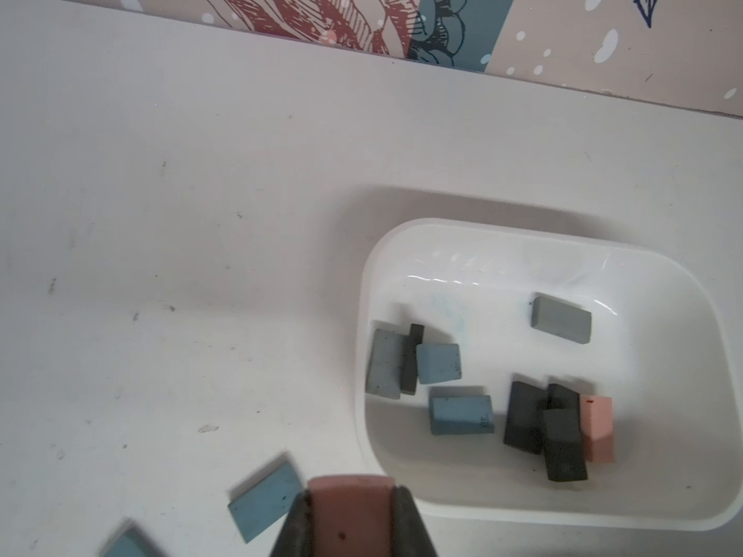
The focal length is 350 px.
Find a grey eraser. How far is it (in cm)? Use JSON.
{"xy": [558, 318], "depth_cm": 27.9}
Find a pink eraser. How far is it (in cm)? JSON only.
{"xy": [596, 406], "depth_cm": 25.8}
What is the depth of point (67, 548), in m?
0.22
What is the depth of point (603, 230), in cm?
32.1
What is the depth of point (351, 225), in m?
0.29
